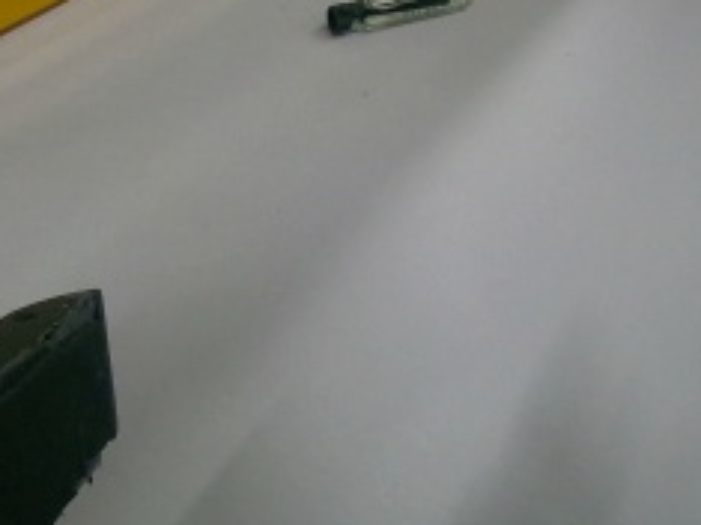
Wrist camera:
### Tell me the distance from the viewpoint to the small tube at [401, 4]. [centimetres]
Roughly 20.6 centimetres.

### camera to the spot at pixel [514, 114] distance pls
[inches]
Roughly 7.5 inches.

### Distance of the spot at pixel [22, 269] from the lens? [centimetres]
Roughly 14.6 centimetres.

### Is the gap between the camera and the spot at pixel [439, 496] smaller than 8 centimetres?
No.

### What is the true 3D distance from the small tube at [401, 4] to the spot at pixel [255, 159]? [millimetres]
Roughly 77 millimetres.

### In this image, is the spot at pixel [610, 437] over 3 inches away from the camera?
Yes.

